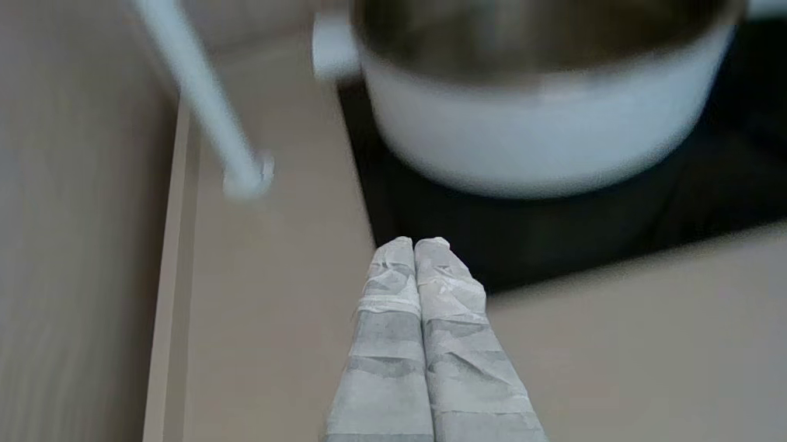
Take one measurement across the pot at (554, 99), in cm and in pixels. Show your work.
Real size ≈ 27.8 cm
Edges: (370, 99), (705, 99)
Size in pixels = 705 − 370 = 335 px
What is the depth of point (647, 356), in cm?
33.6
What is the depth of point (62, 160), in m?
0.404
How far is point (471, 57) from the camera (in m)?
0.548
